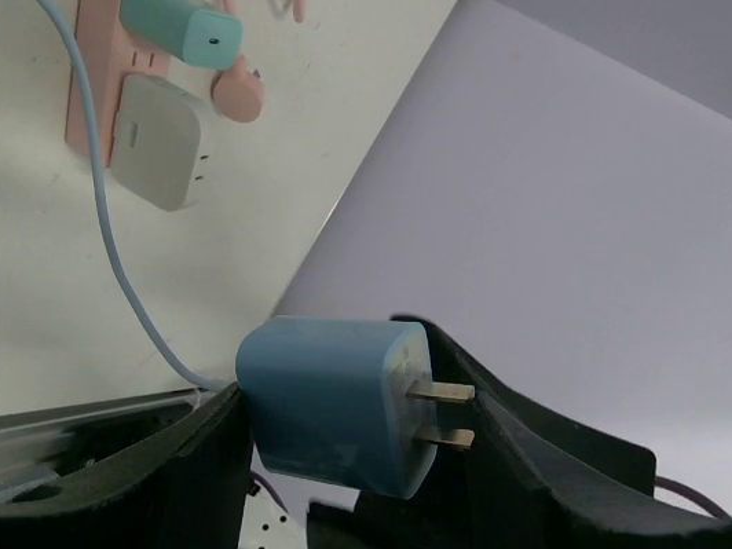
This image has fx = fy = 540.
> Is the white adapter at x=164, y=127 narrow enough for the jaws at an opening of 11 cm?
yes
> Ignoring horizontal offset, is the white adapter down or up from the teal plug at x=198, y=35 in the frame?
down
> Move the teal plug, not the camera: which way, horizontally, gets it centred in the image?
right
